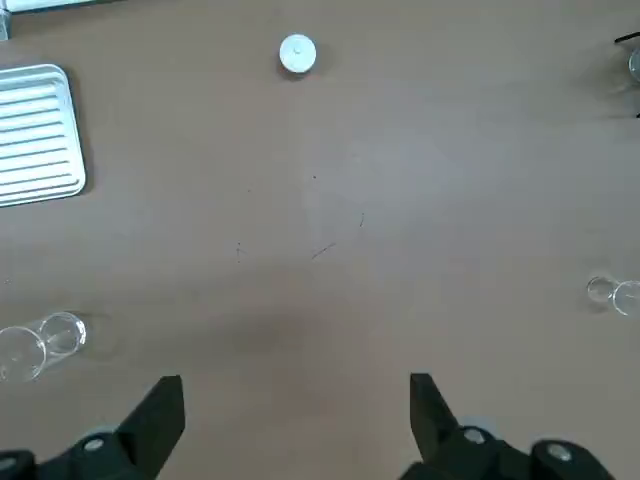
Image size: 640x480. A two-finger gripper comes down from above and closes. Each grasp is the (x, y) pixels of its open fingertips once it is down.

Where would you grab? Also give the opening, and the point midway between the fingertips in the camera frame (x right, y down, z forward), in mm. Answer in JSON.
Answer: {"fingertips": [[275, 65], [322, 56]], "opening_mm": 70, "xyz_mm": [-33, -268, 572]}

